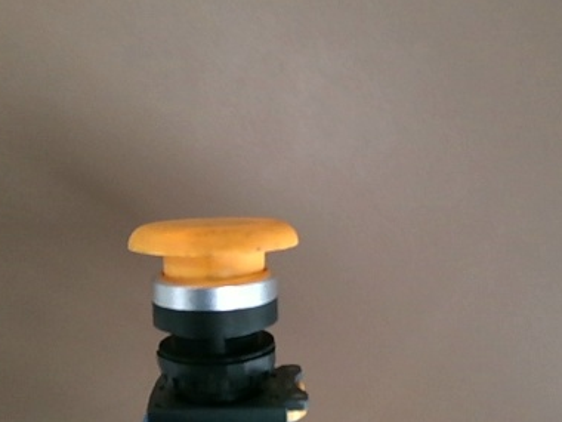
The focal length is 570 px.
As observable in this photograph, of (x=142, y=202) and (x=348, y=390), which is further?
(x=348, y=390)

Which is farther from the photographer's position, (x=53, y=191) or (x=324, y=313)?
(x=324, y=313)

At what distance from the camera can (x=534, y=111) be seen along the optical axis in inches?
18.85

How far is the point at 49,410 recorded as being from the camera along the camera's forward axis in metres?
0.473

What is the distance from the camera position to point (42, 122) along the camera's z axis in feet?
1.427

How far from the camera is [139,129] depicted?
444mm

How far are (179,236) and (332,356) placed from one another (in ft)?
1.276

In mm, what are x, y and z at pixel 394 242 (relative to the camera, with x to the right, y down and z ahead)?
(94, 27, 483)

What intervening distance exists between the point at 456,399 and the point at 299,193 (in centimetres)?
24.1

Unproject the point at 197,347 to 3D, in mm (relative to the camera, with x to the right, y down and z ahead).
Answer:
(-20, 32, 132)

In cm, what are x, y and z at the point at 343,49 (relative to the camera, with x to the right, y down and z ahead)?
(4.8, -12.3, 45.3)

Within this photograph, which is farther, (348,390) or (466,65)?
(348,390)

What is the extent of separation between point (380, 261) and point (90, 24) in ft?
0.959

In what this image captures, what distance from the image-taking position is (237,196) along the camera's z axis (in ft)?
1.514

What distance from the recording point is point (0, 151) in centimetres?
43.4

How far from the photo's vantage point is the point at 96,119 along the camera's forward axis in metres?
0.439

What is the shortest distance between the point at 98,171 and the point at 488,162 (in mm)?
316

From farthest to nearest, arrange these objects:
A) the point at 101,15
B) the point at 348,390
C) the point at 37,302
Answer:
the point at 348,390, the point at 37,302, the point at 101,15

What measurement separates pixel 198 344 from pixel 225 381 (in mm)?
11

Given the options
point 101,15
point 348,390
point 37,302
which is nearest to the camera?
point 101,15

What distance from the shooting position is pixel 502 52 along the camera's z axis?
468 mm

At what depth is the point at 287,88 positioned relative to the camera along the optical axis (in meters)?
0.452

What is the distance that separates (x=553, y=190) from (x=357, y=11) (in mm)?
223
